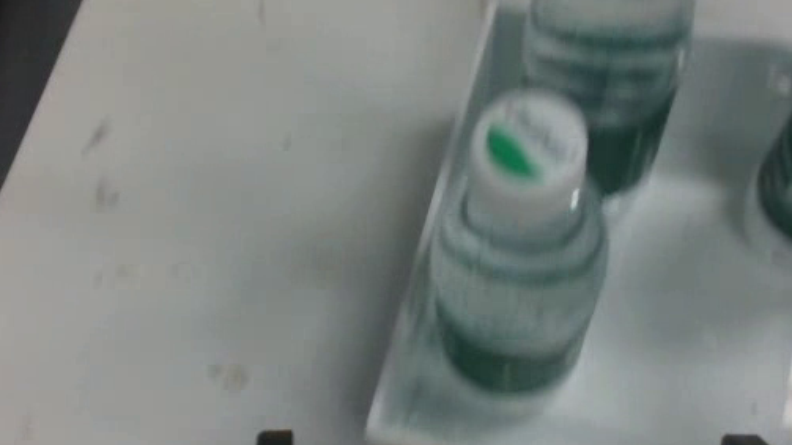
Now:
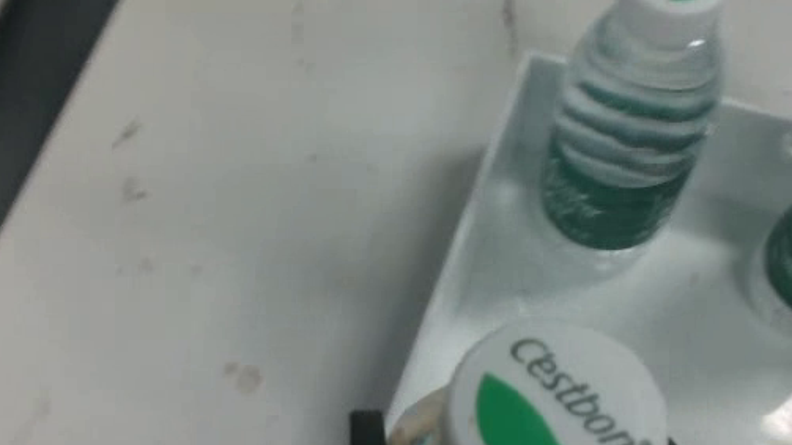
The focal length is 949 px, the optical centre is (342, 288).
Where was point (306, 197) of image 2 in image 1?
[278, 183]
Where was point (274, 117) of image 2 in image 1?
[238, 105]
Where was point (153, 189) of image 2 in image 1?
[120, 192]
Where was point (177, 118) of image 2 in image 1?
[138, 117]
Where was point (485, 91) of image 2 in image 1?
[453, 57]
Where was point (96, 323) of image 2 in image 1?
[73, 334]
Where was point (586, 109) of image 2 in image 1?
[551, 48]
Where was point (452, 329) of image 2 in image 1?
hidden
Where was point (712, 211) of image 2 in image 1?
[699, 154]
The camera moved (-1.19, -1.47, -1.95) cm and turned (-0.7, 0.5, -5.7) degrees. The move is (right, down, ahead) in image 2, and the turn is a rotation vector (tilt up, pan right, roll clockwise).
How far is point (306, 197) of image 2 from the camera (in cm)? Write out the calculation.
Match in image 1: (278, 183)
Lens distortion: small
Corrected for the turn = (278, 183) rotated by (0.7, -0.5, 5.7) degrees = (281, 165)
Shift in y = 165 - 197 = -32 px
Pixels from centre = 165 - 288 = -123 px
Depth = (focal length × move down - pixels from centre × move ahead) / shift = (949 × (-1.47) - (-123) × (-1.95)) / (-32) = (-1395.03 - 239.85) / (-32) = -1634.88 / (-32) = 51.1 cm
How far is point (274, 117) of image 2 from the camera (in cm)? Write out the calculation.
Match in image 1: (238, 105)
Lens distortion: small
Corrected for the turn = (238, 105) rotated by (0.7, -0.5, 5.7) degrees = (249, 83)
Shift in y = 83 - 117 = -34 px
Pixels from centre = 83 - 288 = -205 px
Depth = (focal length × move down - pixels from centre × move ahead) / shift = (949 × (-1.47) - (-205) × (-1.95)) / (-34) = (-1395.03 - 399.75) / (-34) = -1794.78 / (-34) = 52.8 cm
